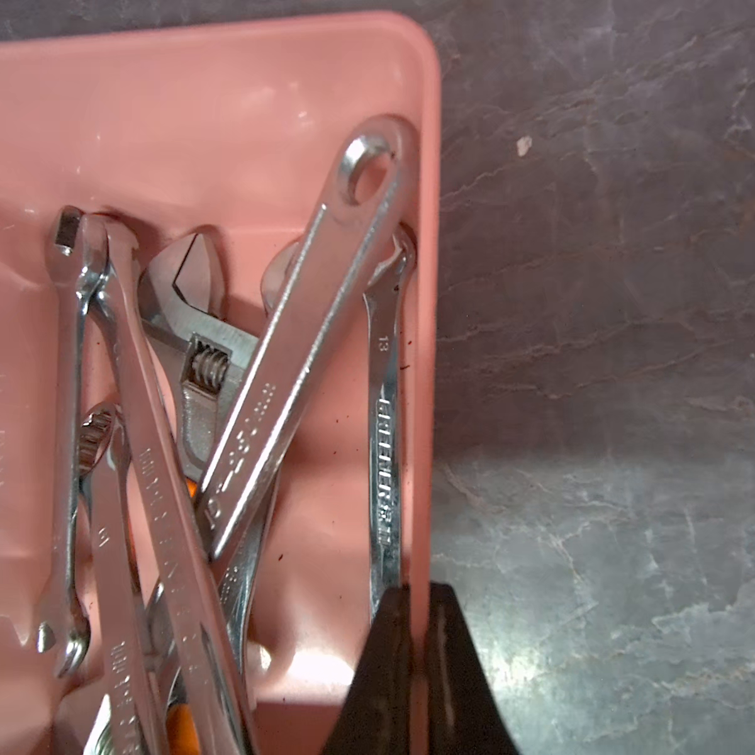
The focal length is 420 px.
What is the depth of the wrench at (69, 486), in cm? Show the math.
Actual size: about 16.2 cm
Edge pixels: (65, 675), (77, 209)
Size in the image = sqrt((77 - 65)^2 + (675 - 209)^2) = 466 px
Distance from the camera = focal length * actual size / size in the image = 420 * 16.2 / 466 = 14.6 cm
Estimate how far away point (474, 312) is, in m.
0.165
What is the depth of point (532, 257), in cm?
16.4
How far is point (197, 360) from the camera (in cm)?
14.8
